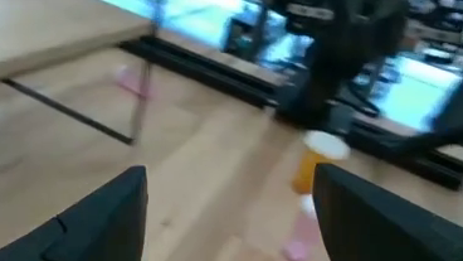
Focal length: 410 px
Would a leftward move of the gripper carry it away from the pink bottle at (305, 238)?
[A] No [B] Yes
[B] Yes
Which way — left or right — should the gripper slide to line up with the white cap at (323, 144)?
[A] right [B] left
[A] right
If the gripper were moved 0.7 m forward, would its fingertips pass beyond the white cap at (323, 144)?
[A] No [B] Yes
[B] Yes
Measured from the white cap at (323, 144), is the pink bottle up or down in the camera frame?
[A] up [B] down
[B] down
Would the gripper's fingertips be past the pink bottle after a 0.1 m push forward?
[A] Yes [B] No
[B] No
